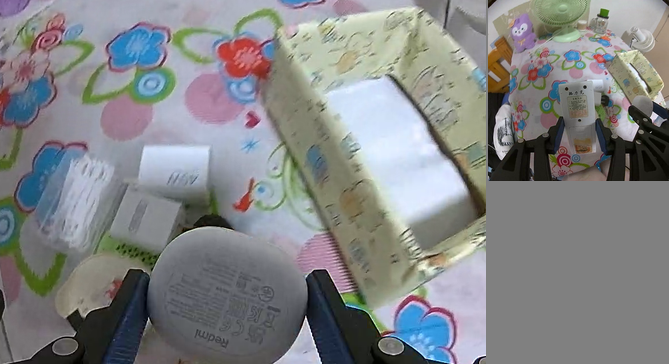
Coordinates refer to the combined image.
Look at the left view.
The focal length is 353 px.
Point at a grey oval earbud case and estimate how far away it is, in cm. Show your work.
Position in the image: (227, 298)
Edge pixels: (150, 276), (302, 324)
Apparent size = sqrt((302 - 150)^2 + (324 - 276)^2) = 159 px
True size ≈ 5.1 cm
Distance = focal length * true size / apparent size = 353 * 5.1 / 159 = 11.3 cm
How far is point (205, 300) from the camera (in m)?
0.10
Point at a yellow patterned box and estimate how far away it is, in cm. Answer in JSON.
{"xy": [350, 164], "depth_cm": 19.8}
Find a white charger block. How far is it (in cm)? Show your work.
Position in the image: (173, 173)
Edge pixels: (138, 173), (209, 176)
Apparent size = sqrt((209 - 138)^2 + (176 - 173)^2) = 71 px
True size ≈ 5.7 cm
Distance = focal length * true size / apparent size = 353 * 5.7 / 71 = 28.3 cm
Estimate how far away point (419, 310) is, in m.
0.24
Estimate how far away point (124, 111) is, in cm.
33.2
